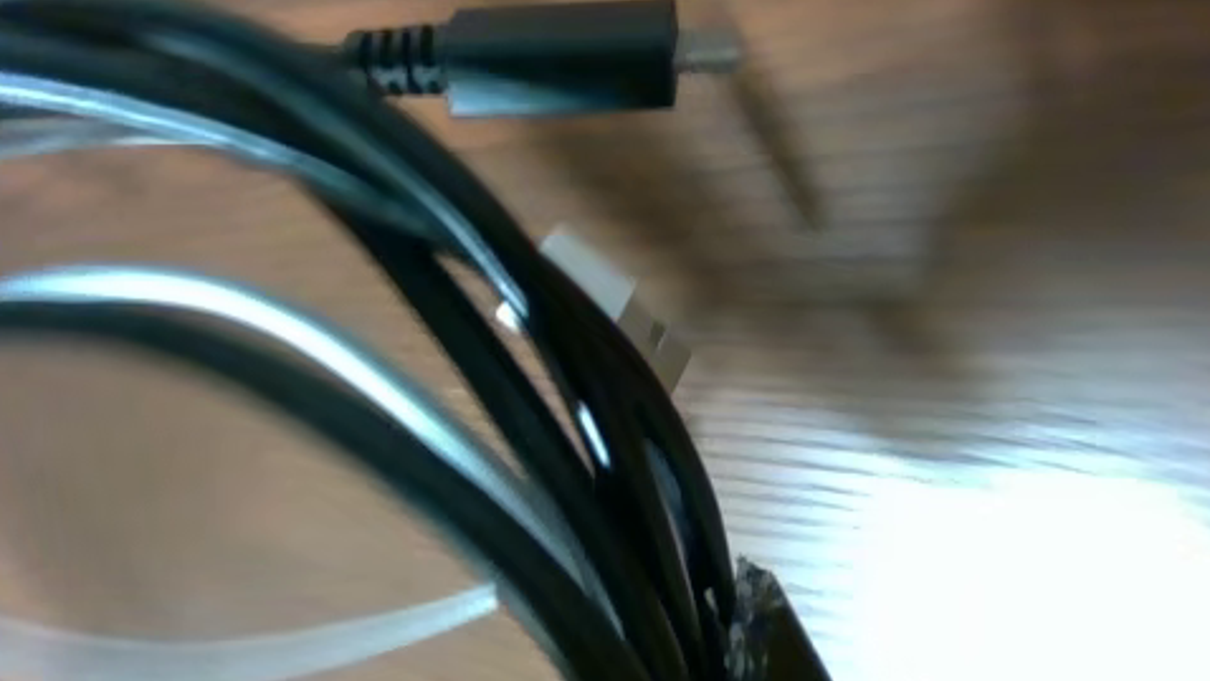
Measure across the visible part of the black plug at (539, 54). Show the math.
Real span ≈ 1.5 cm
Edge pixels: (536, 5), (543, 116)
Apparent span = √((543 − 536)² + (116 − 5)²) = 111 px
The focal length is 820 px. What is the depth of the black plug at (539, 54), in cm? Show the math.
Distance from the camera = focal length × real span ÷ apparent span = 820 × 1.5 ÷ 111 = 11.1 cm
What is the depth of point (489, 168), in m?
0.161
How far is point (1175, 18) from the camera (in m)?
0.099
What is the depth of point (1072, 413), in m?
0.120
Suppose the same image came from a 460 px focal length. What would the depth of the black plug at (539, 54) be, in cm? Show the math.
Distance from the camera = focal length × real span ÷ apparent span = 460 × 1.5 ÷ 111 = 6.2 cm
